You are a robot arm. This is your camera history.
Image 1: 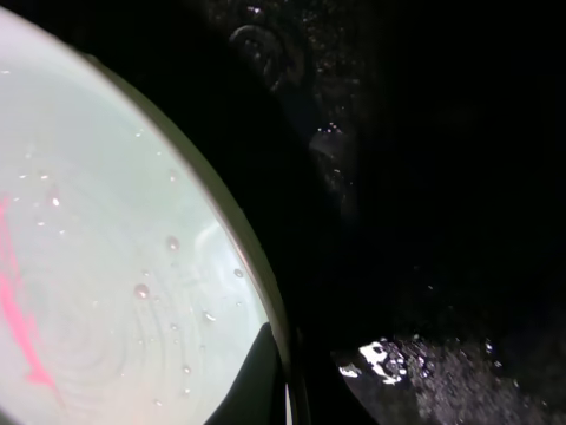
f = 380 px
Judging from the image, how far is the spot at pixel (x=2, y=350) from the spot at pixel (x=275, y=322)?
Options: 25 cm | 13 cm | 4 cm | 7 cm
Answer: 13 cm
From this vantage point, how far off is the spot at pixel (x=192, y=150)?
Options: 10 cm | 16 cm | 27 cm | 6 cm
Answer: 10 cm
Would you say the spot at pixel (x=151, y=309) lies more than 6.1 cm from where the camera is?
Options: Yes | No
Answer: Yes
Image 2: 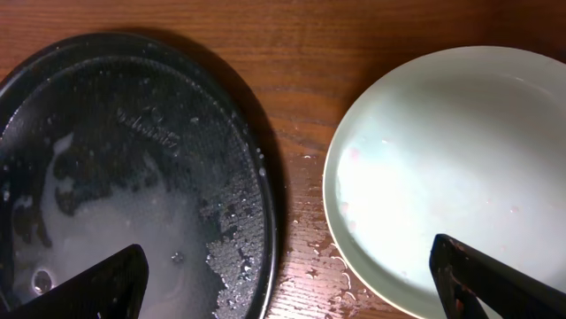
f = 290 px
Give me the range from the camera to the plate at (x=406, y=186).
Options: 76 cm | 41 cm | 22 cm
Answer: 22 cm
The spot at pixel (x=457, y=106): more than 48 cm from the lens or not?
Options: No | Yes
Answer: No
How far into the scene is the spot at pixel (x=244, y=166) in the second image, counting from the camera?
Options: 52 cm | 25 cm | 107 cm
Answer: 25 cm
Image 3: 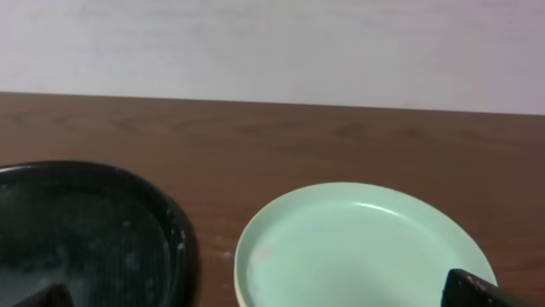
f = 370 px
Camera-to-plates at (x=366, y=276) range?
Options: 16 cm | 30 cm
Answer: 30 cm
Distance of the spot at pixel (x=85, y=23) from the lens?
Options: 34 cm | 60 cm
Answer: 60 cm
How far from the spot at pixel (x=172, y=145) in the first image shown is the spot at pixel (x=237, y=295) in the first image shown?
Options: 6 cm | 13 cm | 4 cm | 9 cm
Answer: 4 cm
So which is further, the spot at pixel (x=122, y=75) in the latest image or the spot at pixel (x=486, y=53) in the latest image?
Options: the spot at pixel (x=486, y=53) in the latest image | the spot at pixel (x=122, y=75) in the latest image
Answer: the spot at pixel (x=122, y=75) in the latest image
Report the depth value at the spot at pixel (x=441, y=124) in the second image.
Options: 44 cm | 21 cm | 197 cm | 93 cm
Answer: 21 cm
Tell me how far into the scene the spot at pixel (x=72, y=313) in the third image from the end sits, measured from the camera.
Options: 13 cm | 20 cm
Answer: 13 cm
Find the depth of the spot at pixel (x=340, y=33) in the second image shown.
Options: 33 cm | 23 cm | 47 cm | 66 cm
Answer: 23 cm
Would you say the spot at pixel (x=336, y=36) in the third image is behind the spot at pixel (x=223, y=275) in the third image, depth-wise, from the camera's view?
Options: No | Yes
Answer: Yes
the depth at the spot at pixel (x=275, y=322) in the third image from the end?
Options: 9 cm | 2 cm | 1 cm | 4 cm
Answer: 9 cm
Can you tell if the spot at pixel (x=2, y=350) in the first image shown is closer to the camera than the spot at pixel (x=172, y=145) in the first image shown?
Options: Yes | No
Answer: No
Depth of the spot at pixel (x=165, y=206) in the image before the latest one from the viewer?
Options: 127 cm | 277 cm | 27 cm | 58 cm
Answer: 27 cm
